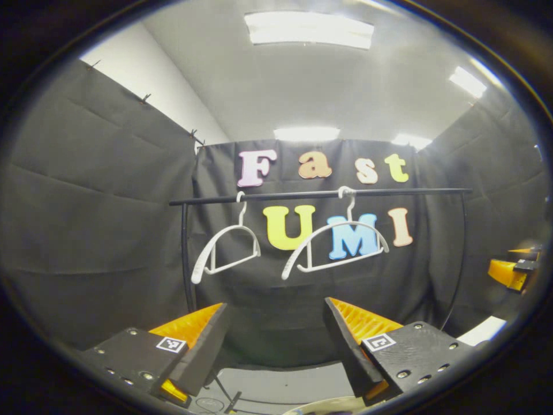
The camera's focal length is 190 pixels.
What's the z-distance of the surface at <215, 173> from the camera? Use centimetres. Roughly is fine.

130 cm

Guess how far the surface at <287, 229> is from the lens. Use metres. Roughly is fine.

1.14 m

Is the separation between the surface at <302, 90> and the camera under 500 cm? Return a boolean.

True

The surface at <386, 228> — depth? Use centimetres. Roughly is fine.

102 cm

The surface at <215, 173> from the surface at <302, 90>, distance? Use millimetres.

1794 mm

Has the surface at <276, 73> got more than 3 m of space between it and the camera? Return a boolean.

False

